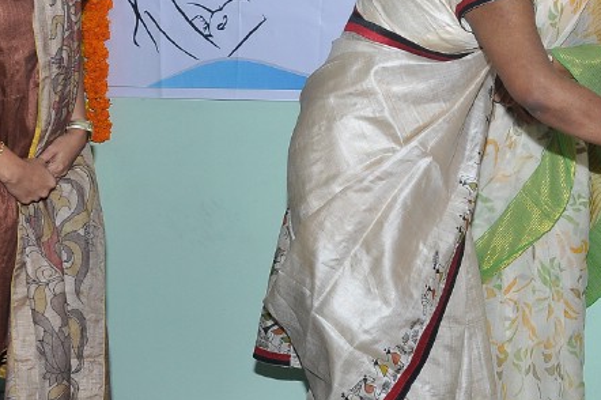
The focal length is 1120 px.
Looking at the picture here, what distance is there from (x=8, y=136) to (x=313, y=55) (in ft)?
3.77

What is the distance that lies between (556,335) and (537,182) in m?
0.36

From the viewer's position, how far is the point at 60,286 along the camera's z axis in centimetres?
248

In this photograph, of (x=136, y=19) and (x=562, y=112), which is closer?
(x=562, y=112)

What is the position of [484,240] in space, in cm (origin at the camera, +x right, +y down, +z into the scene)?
(42, 9, 255)

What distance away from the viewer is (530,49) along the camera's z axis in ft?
6.95

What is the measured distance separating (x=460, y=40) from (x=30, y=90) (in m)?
0.91

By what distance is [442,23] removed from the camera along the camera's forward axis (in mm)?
2203

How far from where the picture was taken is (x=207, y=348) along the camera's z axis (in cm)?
364

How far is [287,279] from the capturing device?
2.40m

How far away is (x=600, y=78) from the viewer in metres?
2.51

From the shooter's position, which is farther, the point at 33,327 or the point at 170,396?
the point at 170,396

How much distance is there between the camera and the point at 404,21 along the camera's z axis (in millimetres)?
2241

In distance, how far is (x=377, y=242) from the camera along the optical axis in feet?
7.48

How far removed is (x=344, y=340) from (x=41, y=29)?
0.90 meters

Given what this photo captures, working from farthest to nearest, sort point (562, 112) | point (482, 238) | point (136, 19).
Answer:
point (136, 19) > point (482, 238) > point (562, 112)

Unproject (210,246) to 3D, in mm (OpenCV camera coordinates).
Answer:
(-282, 148, 3599)

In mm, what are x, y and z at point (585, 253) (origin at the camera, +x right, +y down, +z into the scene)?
(672, 128, 2585)

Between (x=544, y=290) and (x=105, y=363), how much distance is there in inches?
40.0

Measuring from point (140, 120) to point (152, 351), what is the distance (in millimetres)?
751

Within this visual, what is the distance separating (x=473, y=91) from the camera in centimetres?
233

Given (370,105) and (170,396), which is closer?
(370,105)

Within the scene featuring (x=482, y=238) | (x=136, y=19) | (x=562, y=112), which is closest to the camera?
(x=562, y=112)
